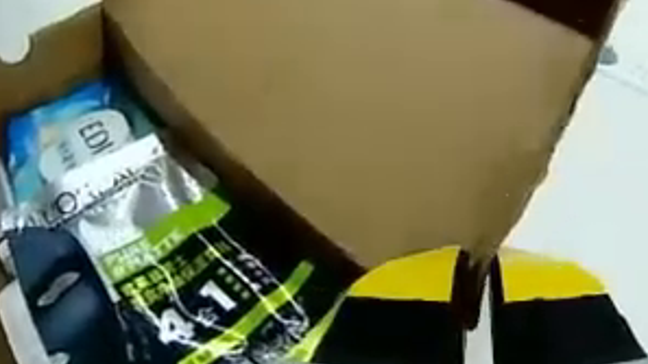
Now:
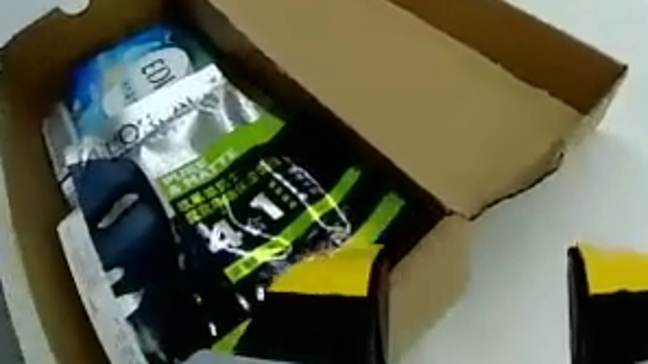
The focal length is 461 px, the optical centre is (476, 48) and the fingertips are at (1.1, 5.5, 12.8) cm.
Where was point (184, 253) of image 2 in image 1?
[132, 343]
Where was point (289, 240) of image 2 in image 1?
[243, 334]
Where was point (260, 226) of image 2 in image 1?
[212, 317]
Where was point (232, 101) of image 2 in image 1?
[175, 176]
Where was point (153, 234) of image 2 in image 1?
[98, 319]
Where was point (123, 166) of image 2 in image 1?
[61, 239]
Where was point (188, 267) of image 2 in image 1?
[138, 358]
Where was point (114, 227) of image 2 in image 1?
[55, 307]
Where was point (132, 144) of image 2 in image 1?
[70, 215]
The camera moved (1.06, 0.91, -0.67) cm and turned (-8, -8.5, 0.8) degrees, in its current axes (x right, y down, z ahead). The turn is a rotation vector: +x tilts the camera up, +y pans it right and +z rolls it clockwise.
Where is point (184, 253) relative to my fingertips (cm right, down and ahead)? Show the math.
In image 1: (132, 343)
Lens distortion: too large to triangulate
Depth by eye ≈ 13.7 cm
Right of the camera ≈ -11.1 cm
Down from the camera ≈ 7.9 cm
Offset = (right, down, depth) - fingertips = (-11.1, 7.9, 13.7) - (1.1, 5.5, 12.8) = (-12.2, 2.4, 0.9) cm
Would the fingertips close on that exact spot? no
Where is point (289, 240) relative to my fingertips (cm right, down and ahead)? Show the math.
In image 1: (243, 334)
Lens distortion: too large to triangulate
Depth by eye ≈ 15.1 cm
Right of the camera ≈ -7.0 cm
Down from the camera ≈ 7.2 cm
Offset = (right, down, depth) - fingertips = (-7.0, 7.2, 15.1) - (1.1, 5.5, 12.8) = (-8.1, 1.7, 2.3) cm
Would the fingertips close on that exact spot? no
